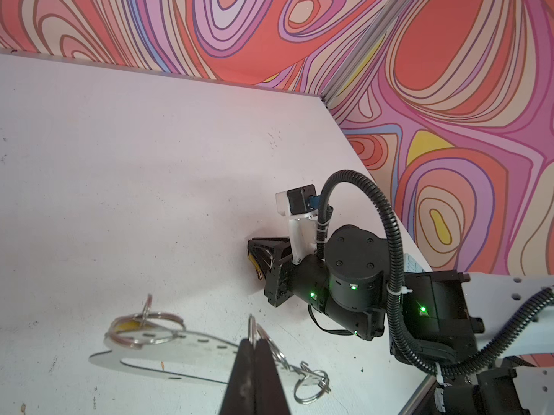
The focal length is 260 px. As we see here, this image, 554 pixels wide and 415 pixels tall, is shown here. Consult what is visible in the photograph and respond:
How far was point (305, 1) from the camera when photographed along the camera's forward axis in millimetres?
613

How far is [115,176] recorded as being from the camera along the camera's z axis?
36.5 centimetres

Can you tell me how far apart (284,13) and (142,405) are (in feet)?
2.41

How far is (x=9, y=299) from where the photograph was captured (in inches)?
9.45

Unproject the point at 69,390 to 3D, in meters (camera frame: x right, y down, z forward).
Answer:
(-0.207, 0.170, 0.234)

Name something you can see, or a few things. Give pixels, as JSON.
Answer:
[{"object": "flat silvery metal keyring plate", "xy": [193, 344]}]

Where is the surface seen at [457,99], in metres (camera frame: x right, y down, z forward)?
(0.436, -0.246, 0.676)

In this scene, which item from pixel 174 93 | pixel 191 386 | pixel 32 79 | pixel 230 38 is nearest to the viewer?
pixel 191 386

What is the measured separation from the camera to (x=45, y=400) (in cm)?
22.2

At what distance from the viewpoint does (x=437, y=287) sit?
0.928 ft

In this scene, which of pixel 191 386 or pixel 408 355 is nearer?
pixel 408 355

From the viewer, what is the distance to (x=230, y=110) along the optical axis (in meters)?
0.59

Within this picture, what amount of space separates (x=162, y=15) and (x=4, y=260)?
46.6 centimetres

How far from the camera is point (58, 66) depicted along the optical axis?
0.41 metres

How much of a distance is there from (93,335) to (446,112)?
841 mm

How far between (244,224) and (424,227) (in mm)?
571

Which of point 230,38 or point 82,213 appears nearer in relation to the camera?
point 82,213

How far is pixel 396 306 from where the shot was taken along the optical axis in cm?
24.9
